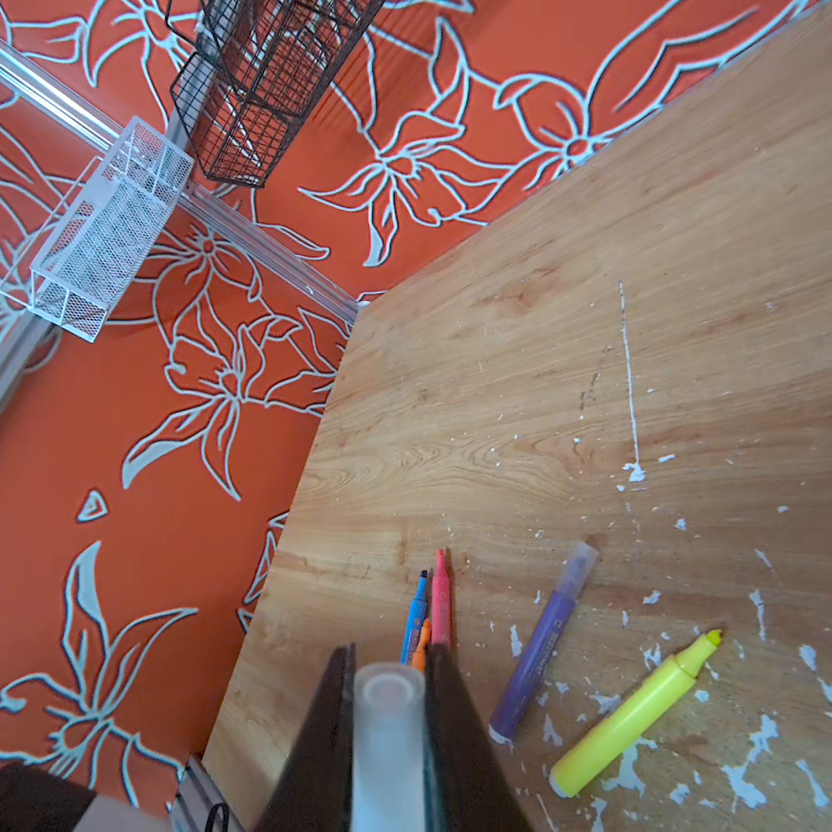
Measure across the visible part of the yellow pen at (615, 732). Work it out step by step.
Physical size: about 12.2 cm
Edges: (554, 791), (721, 633)
Apparent size = sqrt((721 - 554)^2 + (791 - 633)^2) = 230 px
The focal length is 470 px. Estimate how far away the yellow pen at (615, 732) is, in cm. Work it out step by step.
Distance = focal length * physical size / apparent size = 470 * 12.2 / 230 = 24.9 cm
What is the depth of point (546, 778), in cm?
28.0
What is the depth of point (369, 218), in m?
0.743
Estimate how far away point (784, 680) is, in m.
0.217
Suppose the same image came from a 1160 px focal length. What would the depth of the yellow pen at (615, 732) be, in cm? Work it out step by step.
Distance = focal length * physical size / apparent size = 1160 * 12.2 / 230 = 61.5 cm
